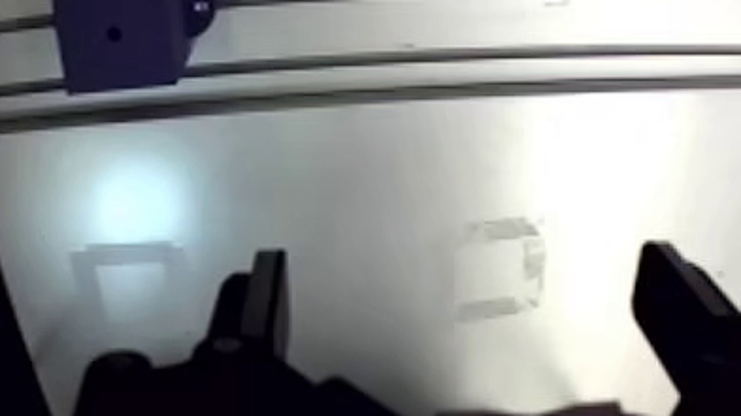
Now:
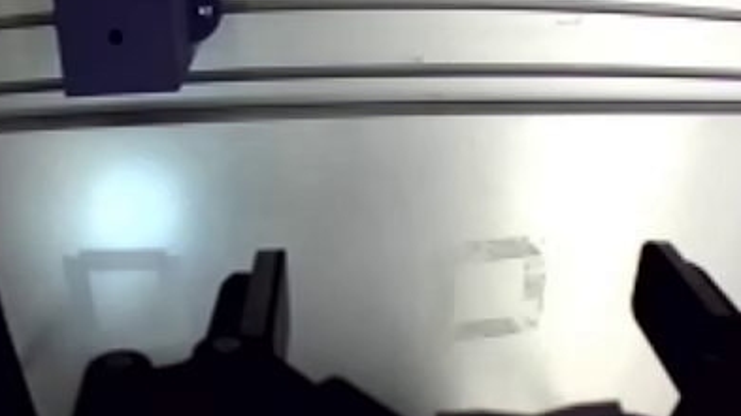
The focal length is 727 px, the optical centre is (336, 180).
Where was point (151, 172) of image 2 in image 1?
[154, 166]
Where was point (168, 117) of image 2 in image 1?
[168, 112]
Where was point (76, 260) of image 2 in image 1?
[83, 256]
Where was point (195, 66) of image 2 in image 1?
[191, 61]
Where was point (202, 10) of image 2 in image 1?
[198, 6]
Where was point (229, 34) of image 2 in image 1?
[224, 29]
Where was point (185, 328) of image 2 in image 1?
[192, 320]
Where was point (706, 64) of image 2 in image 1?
[695, 41]
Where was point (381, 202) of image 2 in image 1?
[380, 187]
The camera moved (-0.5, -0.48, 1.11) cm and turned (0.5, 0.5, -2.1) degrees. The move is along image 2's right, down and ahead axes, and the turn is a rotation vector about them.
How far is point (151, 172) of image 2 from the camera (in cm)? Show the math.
In image 1: (154, 166)
Lens distortion: small
Corrected for the turn = (154, 166) rotated by (-0.5, -0.5, 2.1) degrees = (148, 166)
Disparity in y = 166 - 172 = -6 px, too small to triangulate
Estimated depth ~ 52.5 cm
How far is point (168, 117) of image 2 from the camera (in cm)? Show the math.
In image 1: (168, 112)
Lens distortion: small
Corrected for the turn = (168, 112) rotated by (-0.5, -0.5, 2.1) degrees = (164, 112)
Disparity in y = 112 - 117 = -5 px, too small to triangulate
Estimated depth ~ 51.2 cm
